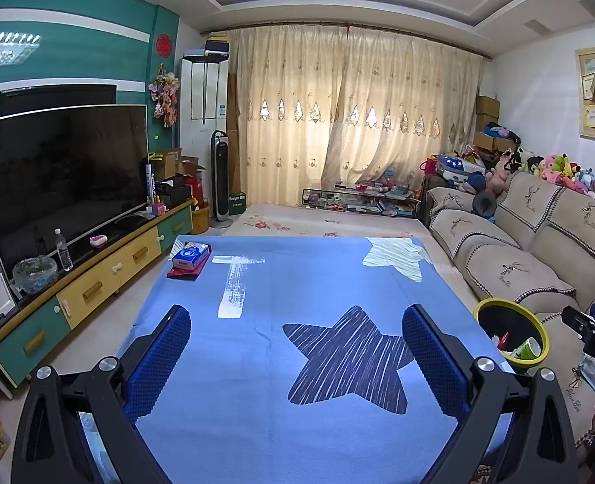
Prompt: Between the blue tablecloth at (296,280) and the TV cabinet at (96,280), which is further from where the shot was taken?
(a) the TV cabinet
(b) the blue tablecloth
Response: (a) the TV cabinet

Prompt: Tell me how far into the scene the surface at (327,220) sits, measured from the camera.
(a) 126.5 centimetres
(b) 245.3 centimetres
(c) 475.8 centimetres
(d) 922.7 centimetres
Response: (b) 245.3 centimetres

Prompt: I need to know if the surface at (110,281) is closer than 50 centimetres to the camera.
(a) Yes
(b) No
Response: (b) No

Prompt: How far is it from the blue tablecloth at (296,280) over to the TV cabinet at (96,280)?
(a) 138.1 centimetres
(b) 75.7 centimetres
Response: (a) 138.1 centimetres

